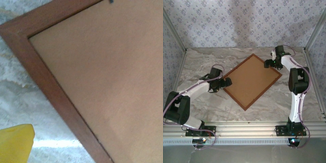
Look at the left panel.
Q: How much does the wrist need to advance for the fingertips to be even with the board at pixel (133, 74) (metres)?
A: 0.086 metres
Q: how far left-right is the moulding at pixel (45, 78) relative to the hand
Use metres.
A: Left by 0.051 metres
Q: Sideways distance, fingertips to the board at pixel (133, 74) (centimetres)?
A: Right by 4.3 centimetres
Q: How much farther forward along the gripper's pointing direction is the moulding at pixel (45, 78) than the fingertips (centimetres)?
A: 4.5 centimetres
